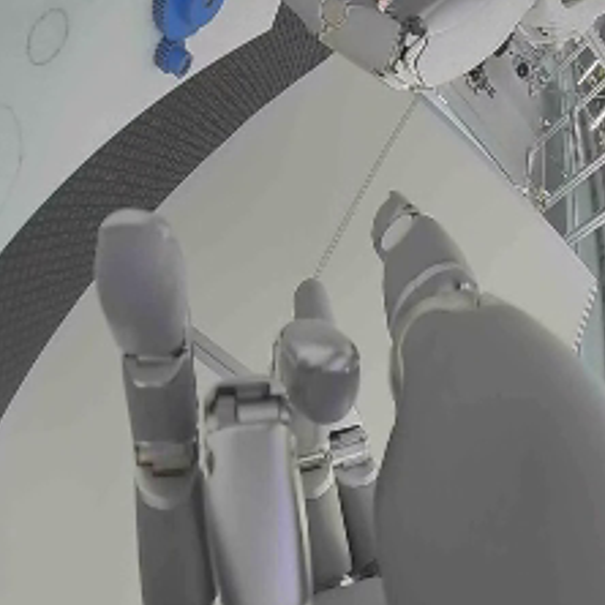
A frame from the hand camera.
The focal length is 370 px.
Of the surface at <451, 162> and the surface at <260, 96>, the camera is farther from the surface at <451, 162>.
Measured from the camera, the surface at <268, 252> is one hundred four centimetres away.
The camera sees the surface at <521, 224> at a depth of one hundred nine centimetres.
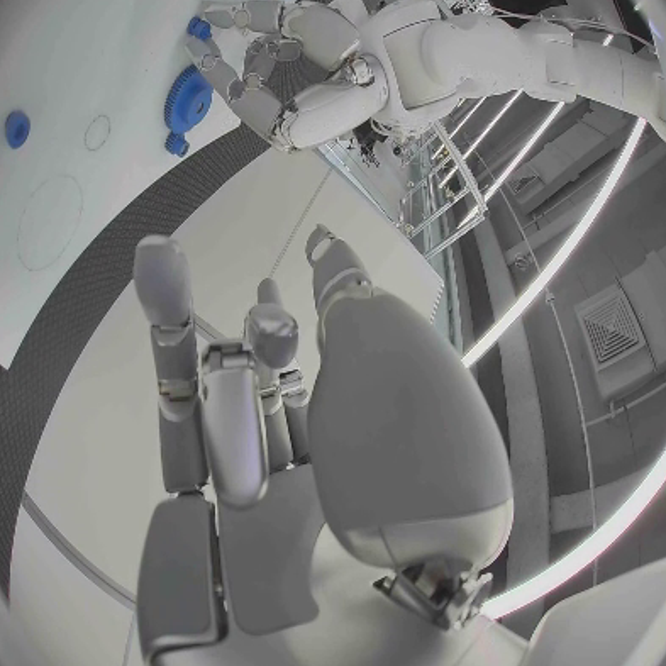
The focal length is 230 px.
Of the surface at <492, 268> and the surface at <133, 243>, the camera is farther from the surface at <492, 268>.
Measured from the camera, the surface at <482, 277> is two hundred twenty-four centimetres away.
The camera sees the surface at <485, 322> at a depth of two hundred seven centimetres.
